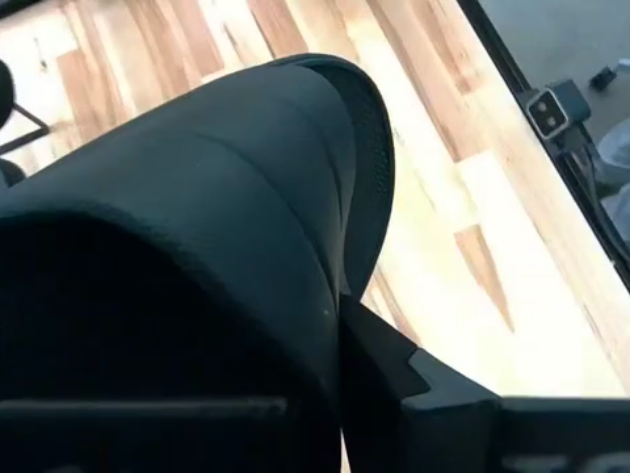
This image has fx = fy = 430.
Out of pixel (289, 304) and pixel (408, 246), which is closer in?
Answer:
Should be pixel (289, 304).
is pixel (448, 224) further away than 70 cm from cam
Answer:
nope
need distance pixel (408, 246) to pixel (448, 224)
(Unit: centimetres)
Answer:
Just about 5.0 cm.
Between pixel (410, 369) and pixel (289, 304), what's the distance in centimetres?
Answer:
About 2.3 cm, straight-line.
